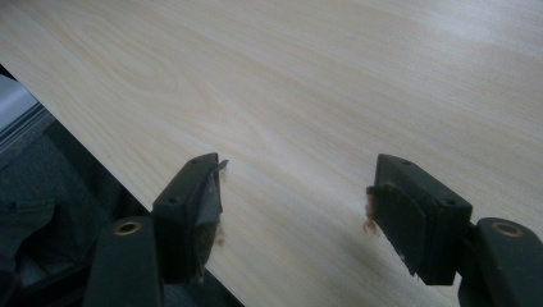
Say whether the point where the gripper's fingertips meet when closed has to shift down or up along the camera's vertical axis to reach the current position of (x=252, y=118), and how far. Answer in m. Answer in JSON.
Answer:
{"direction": "up", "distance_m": 0.027}

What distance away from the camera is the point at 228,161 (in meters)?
0.151

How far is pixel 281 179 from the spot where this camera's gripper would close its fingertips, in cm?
3.0

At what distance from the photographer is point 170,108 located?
0.572 ft

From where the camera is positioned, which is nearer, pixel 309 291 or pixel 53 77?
pixel 309 291

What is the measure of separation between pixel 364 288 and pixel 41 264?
28.6 centimetres

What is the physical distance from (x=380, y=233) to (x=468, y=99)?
0.088 meters

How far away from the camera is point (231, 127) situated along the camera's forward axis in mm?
161

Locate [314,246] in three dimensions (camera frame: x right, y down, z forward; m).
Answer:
(0.019, 0.041, 0.124)

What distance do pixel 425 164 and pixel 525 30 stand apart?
0.107m

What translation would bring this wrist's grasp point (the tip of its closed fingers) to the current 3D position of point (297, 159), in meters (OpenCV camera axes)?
(0.005, -0.003, 0.032)

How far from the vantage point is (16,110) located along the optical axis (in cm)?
90.5

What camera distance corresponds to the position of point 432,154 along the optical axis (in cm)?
13.5

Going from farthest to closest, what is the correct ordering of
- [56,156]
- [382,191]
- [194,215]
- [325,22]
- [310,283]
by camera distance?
[56,156], [325,22], [310,283], [382,191], [194,215]

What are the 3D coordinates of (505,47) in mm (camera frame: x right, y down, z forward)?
(132, -59, 156)

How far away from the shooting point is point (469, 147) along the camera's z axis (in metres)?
0.133

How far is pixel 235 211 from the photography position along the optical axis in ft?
0.449

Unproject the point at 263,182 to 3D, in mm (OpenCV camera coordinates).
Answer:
(-4, 15, 142)

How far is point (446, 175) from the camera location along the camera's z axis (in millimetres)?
129

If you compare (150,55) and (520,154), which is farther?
(150,55)

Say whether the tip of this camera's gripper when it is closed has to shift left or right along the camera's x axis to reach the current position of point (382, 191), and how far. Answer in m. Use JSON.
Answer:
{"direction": "right", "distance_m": 0.030}

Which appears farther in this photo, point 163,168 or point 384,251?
point 163,168

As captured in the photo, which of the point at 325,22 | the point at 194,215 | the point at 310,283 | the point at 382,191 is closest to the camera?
the point at 194,215

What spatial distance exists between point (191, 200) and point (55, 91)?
0.194 m

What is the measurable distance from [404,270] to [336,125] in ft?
0.248

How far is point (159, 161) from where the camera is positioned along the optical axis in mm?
157

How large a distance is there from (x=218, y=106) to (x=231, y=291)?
0.334ft
